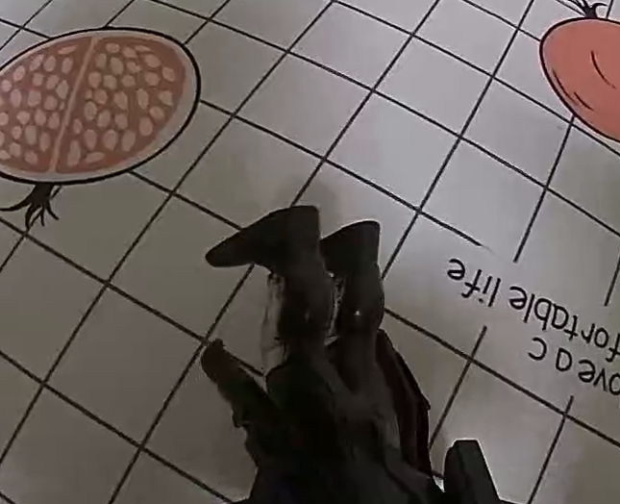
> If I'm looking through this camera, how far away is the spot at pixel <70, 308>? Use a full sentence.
The camera is separated from the spot at pixel <70, 308> by 13.9 centimeters.
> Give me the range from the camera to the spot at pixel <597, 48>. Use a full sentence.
Looking through the camera, the spot at pixel <597, 48> is about 19.0 centimeters away.
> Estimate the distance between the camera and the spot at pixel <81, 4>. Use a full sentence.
Along the camera's viewing axis, the spot at pixel <81, 4> is 18.2 centimeters out.
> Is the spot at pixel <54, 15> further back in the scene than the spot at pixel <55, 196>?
yes
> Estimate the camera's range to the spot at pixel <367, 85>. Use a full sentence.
The estimated depth of the spot at pixel <367, 85> from the camera is 17.3 centimeters.
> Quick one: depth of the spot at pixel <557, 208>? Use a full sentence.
In this image, the depth of the spot at pixel <557, 208> is roughly 16.0 centimeters.
